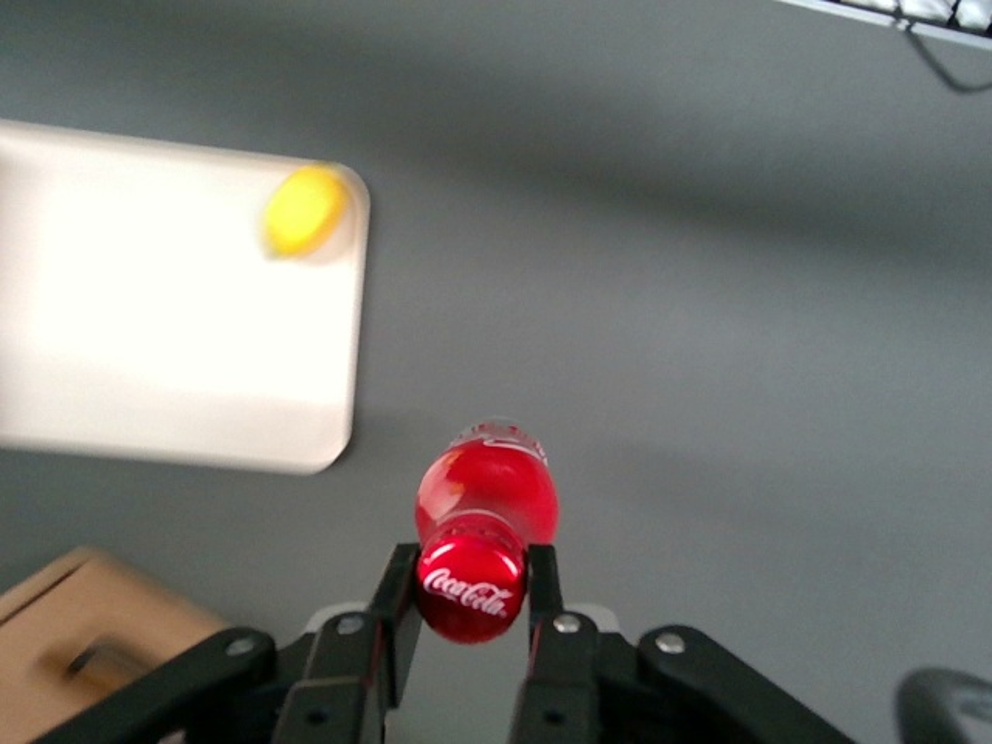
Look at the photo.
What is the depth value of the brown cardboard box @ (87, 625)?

46.6 cm.

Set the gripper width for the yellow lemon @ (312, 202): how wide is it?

5.2 cm.

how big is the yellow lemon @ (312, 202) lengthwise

8.0 cm.

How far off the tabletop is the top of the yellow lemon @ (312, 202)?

4.9 cm.

